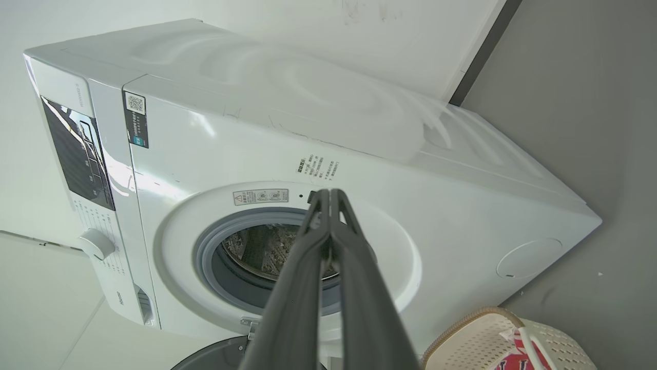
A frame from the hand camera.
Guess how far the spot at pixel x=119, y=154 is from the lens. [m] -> 0.311 m.
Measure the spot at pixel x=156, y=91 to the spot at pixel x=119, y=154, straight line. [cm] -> 10.6 cm
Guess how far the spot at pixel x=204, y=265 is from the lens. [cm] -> It's roughly 46.2 cm from the lens.
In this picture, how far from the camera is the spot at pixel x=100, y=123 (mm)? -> That's 287 mm.
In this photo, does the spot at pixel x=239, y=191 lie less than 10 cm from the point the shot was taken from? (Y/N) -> N
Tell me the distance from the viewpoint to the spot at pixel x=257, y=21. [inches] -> Close to 29.8 in.
